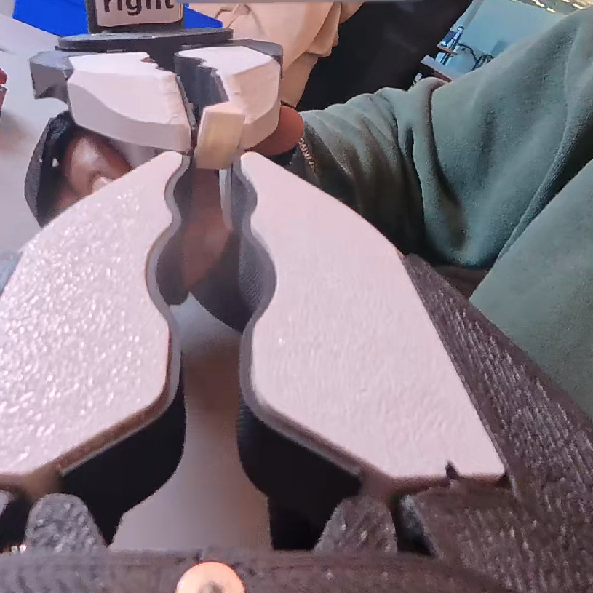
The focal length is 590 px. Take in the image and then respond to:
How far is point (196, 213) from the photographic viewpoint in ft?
0.709

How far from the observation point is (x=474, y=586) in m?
0.059

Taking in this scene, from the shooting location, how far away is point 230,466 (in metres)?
0.252

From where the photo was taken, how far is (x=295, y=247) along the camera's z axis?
0.098 meters

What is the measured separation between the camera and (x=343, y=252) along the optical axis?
99 mm

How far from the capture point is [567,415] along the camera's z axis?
79 millimetres

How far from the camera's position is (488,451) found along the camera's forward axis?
7.4cm

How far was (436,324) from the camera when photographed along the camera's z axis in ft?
0.289

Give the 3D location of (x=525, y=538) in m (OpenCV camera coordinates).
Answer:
(0.021, 0.023, 0.067)

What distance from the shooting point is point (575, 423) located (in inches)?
3.10
